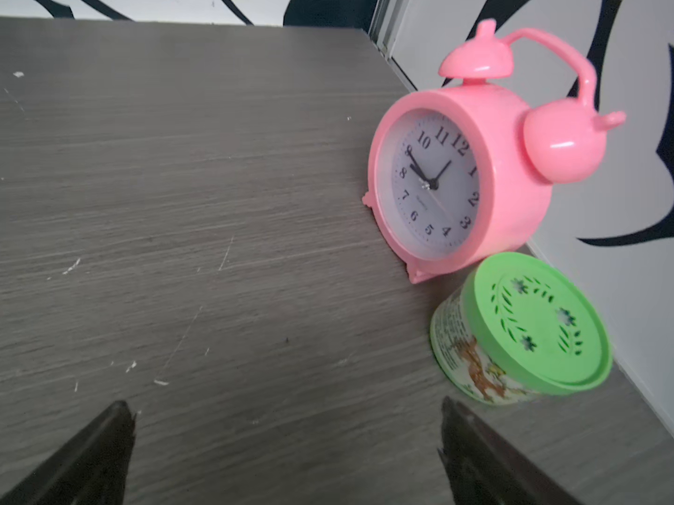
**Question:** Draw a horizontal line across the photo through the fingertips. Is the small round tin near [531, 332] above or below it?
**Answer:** above

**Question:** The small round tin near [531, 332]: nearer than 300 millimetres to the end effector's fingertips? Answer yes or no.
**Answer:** yes

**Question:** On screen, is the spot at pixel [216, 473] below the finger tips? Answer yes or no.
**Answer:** yes

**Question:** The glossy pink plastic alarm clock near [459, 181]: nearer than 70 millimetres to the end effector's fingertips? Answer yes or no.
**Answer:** no

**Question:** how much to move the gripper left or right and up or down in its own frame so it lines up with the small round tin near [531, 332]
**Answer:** right 115 millimetres and down 22 millimetres

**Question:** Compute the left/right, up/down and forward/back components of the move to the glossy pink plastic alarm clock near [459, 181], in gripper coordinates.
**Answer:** right 94 millimetres, up 31 millimetres and forward 118 millimetres

